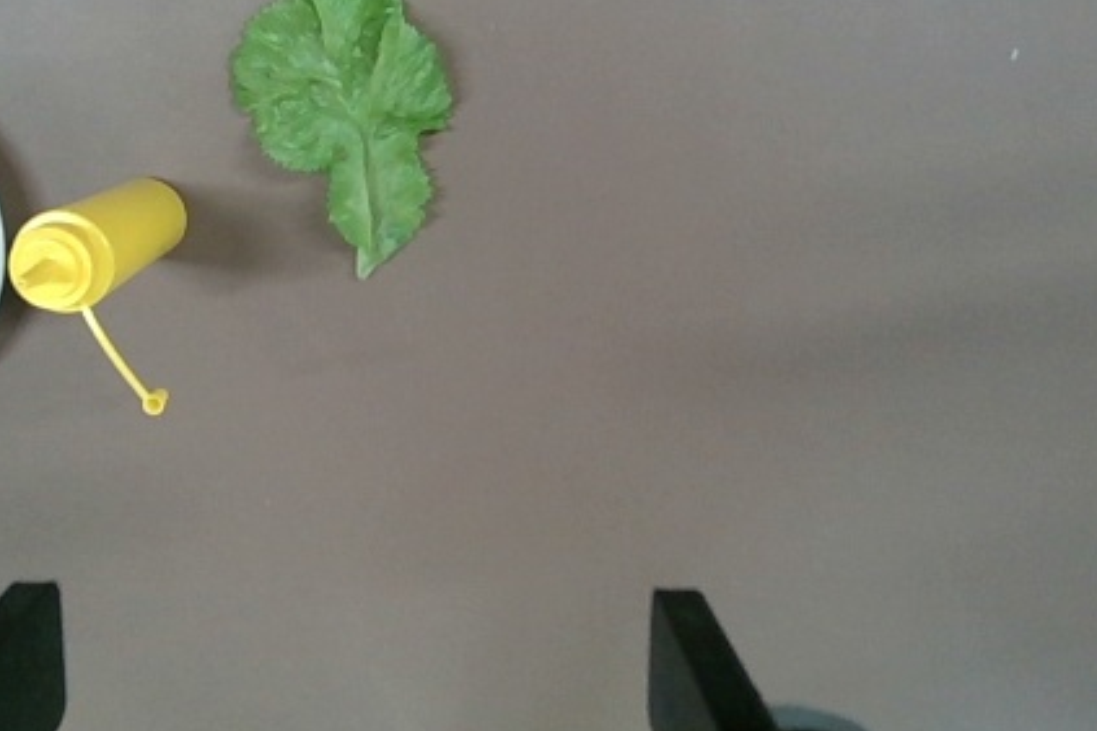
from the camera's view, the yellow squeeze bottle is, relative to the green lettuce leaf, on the left.
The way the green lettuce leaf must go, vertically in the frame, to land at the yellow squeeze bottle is down.
